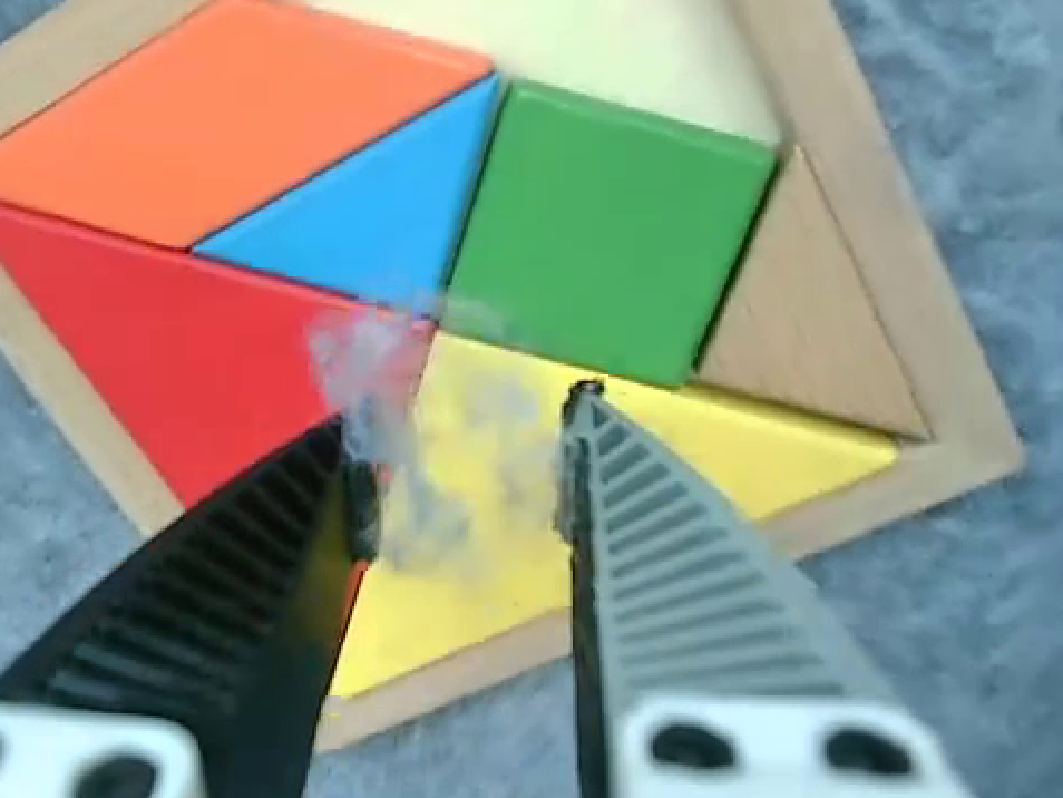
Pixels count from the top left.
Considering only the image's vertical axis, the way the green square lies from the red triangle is up.
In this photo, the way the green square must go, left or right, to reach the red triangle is left.
